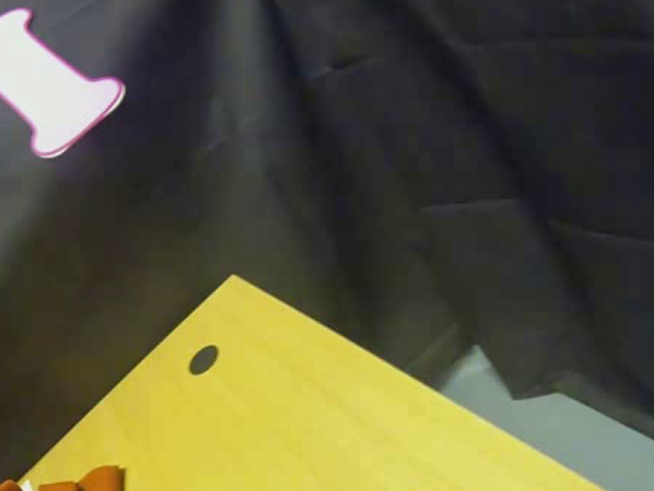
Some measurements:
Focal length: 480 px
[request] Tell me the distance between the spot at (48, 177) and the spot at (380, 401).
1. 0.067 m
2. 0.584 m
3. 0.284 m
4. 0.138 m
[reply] 2
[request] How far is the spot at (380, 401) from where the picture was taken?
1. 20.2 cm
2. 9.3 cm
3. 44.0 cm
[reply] 3
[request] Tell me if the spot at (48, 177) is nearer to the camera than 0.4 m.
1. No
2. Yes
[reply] 1
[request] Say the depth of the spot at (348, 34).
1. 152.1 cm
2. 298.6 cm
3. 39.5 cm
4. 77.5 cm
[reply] 4
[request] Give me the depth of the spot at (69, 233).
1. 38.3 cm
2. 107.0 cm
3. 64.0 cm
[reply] 3
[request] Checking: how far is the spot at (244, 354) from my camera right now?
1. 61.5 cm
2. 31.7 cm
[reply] 1
